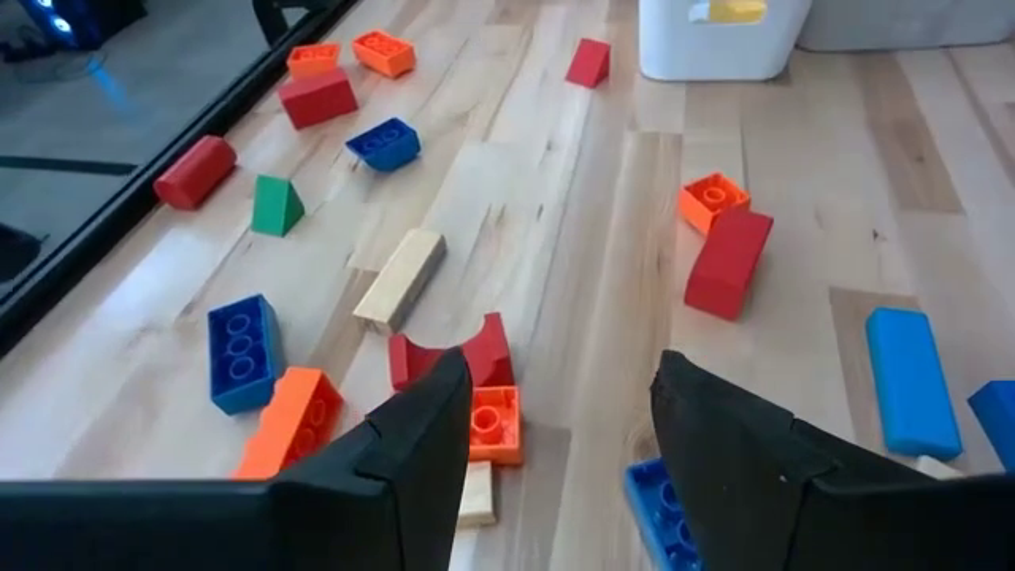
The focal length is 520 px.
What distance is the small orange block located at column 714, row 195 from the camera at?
0.328 metres
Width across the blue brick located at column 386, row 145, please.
0.046 metres
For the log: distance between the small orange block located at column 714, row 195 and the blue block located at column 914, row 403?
0.158 metres
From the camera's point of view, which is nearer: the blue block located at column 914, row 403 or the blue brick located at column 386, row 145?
the blue block
